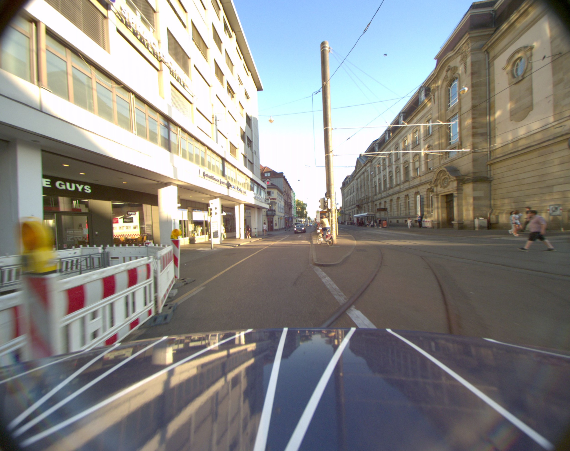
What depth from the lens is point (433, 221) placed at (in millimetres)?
25444

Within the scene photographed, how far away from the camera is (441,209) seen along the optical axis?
77.0 ft

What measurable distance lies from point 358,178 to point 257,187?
151ft

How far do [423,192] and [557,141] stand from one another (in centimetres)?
1521

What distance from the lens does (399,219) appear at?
36736 millimetres

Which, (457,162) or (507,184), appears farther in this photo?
(457,162)

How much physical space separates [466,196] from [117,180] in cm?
2799

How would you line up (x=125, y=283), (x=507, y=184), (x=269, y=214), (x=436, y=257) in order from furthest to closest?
(x=269, y=214) → (x=507, y=184) → (x=436, y=257) → (x=125, y=283)

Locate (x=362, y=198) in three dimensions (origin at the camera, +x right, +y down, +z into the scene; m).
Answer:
(22.79, -8.60, 59.45)

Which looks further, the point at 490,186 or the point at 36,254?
the point at 490,186

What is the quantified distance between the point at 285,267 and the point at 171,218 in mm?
7787

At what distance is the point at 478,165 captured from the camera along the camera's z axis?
62.5ft

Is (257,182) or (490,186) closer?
(490,186)

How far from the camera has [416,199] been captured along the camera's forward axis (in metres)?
31.1

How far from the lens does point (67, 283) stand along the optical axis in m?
6.27

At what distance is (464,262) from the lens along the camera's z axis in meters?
6.97

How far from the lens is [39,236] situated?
229 inches

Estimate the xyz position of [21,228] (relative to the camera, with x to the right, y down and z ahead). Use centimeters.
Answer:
(-729, 3, 551)

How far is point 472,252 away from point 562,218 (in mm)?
11432

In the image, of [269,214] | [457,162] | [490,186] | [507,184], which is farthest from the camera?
[269,214]

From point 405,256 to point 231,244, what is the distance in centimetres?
1338

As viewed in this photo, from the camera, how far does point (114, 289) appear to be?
255 centimetres

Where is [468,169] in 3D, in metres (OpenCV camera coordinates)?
(17.87, -5.73, 19.59)
